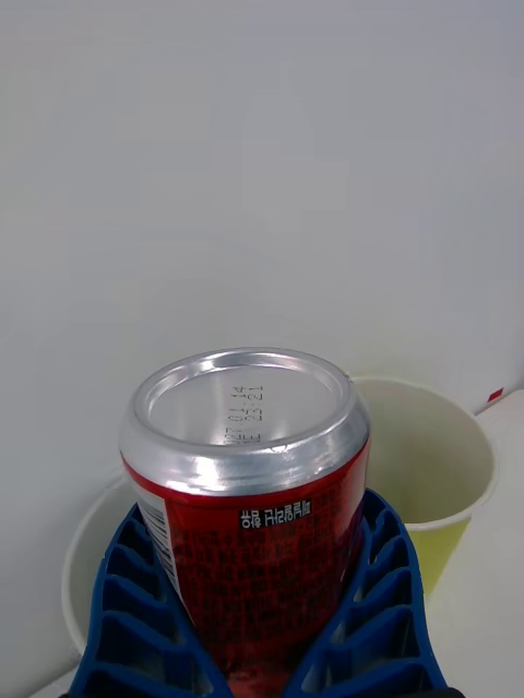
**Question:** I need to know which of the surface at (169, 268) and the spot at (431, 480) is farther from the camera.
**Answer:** The spot at (431, 480).

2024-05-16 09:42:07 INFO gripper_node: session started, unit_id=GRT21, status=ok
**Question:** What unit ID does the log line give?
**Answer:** The unit ID is GRT21.

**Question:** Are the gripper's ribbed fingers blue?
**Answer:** Yes, the ribbed fingers are blue.

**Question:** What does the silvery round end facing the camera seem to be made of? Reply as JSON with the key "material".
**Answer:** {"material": "metal"}

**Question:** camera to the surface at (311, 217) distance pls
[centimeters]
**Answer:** 41.1 cm.

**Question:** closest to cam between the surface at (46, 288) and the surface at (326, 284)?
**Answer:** The surface at (46, 288).

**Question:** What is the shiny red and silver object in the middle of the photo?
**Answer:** It is a drink can, held upside down.

